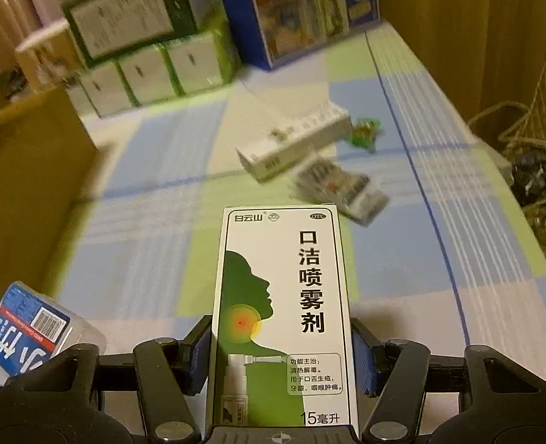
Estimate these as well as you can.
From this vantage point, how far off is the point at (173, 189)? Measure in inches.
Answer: 16.2 in
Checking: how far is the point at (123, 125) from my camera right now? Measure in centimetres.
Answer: 55.5 cm
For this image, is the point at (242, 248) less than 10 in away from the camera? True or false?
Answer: True
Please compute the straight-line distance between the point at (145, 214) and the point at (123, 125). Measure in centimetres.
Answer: 24.5 cm
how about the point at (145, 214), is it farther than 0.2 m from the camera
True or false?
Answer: True
